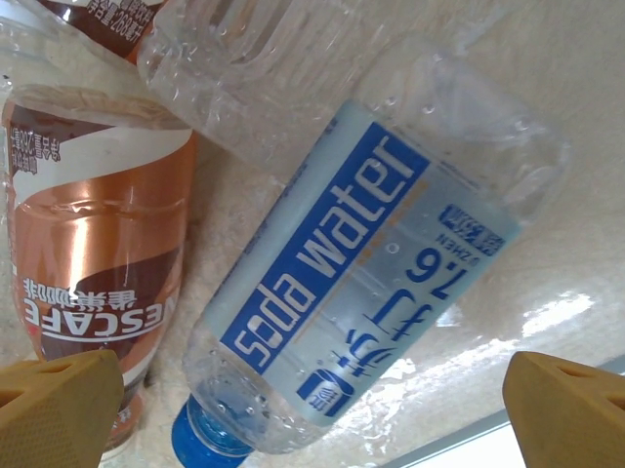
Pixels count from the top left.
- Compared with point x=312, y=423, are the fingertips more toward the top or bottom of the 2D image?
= top
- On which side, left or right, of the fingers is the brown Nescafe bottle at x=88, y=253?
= left
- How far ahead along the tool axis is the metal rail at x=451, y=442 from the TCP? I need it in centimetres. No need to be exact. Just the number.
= 3
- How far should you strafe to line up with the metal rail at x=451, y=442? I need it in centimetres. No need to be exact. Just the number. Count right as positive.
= 5
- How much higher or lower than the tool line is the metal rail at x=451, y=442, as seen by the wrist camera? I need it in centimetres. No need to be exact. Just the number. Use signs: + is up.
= -7
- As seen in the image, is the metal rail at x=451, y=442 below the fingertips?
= yes
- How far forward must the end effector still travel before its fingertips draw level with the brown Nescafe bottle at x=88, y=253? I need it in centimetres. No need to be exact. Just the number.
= 4
